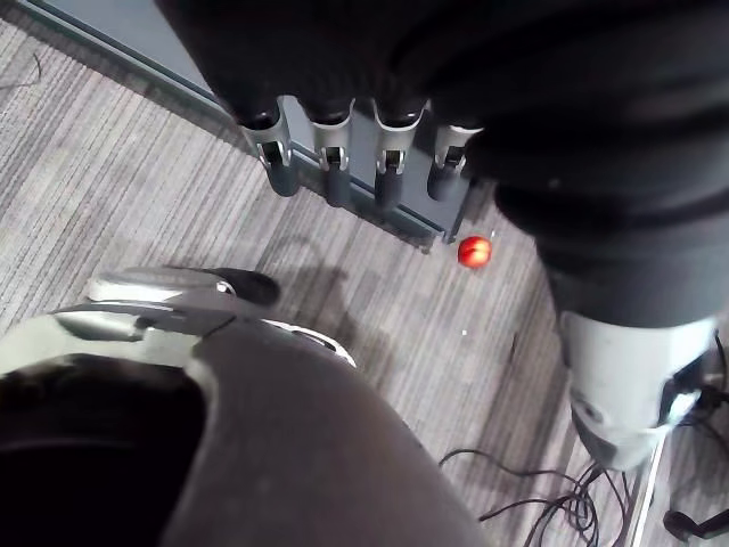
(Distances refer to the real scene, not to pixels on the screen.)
**Distance between the point at (31, 193) and the point at (488, 519) please**
38.1 inches

**Let me know the depth of the point at (130, 41).**
16.3 inches

**Check if the point at (373, 455) is closer to camera than the point at (153, 223).**
yes

